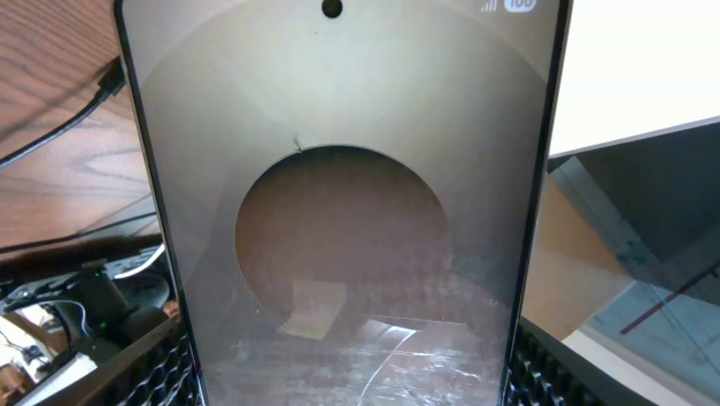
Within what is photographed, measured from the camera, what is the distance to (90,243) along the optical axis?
0.473 meters

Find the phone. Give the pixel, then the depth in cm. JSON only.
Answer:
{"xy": [347, 203], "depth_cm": 7.7}

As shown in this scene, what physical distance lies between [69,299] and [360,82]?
0.524m

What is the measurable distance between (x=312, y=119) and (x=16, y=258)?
0.474 meters

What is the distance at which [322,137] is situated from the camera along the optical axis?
0.072m

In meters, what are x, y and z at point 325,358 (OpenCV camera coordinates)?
(-0.008, 0.038, 0.090)

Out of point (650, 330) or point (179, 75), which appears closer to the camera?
point (179, 75)

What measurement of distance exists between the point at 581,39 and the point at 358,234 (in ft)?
2.205

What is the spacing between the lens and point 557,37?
6.4cm

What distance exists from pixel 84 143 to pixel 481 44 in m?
0.335

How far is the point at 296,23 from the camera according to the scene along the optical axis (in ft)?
0.212

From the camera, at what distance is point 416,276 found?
82 millimetres

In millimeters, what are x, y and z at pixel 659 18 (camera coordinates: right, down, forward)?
(370, -227, 455)

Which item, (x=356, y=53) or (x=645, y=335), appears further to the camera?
(x=645, y=335)

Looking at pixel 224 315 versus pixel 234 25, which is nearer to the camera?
pixel 234 25

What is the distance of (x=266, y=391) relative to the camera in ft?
0.308

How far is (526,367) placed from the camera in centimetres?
8.9

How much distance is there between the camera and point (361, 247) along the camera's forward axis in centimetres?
8.0
